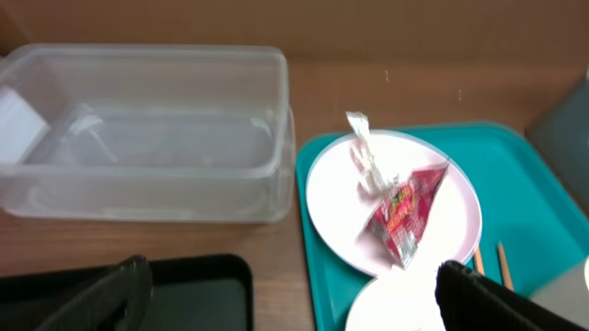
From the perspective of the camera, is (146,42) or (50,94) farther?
(146,42)

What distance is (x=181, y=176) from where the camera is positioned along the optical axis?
9.48 inches

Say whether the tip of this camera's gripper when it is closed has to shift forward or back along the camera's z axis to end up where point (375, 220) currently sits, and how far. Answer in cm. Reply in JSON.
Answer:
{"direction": "forward", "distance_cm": 18.7}

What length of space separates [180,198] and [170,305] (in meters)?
0.100

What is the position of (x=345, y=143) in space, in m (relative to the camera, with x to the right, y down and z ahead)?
(0.062, -0.028, 0.371)

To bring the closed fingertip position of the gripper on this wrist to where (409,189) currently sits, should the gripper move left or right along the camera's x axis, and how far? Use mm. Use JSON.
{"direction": "right", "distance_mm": 116}

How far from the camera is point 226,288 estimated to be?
285 mm

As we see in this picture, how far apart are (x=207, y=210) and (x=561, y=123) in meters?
0.432

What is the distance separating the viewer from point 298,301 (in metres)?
0.282

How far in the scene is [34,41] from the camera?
496 millimetres

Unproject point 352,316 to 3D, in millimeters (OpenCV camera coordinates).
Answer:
(43, 117, 230)

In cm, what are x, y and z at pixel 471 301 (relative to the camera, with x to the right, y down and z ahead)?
(4.6, 3.5, 7.8)

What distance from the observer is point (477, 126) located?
15.79 inches

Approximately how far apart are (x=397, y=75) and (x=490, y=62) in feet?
0.581

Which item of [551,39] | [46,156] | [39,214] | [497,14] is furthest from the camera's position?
[551,39]

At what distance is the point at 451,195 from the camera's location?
0.339 meters

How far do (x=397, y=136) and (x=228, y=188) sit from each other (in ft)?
0.734

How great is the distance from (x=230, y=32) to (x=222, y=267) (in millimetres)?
372

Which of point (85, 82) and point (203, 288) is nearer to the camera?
point (203, 288)

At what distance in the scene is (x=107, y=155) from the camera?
1.250 feet

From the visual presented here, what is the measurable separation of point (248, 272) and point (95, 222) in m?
0.195

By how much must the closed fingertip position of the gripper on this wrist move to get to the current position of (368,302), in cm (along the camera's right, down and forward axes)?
(6.1, 7.9, 15.0)

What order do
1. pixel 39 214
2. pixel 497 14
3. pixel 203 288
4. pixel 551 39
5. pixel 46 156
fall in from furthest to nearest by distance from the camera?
pixel 551 39, pixel 497 14, pixel 46 156, pixel 39 214, pixel 203 288

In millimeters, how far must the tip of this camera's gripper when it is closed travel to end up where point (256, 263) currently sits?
221

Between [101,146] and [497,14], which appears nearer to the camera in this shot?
[101,146]

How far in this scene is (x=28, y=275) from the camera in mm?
256

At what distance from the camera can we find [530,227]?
1.067 feet
